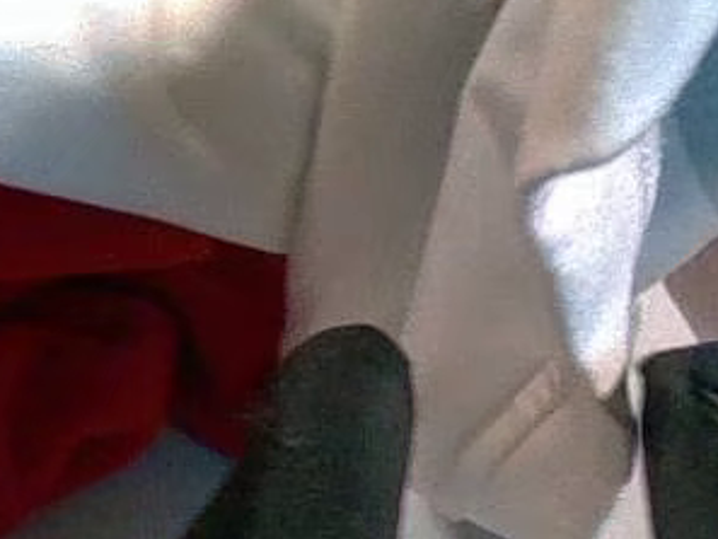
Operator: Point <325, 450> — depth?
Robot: The depth is 0.074 m.
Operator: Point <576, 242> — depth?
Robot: The depth is 0.080 m.
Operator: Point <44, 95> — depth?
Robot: The depth is 0.118 m.
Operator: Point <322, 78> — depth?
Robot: The depth is 0.145 m.
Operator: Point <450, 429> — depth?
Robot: The depth is 0.130 m.
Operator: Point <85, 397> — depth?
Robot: The depth is 0.153 m.
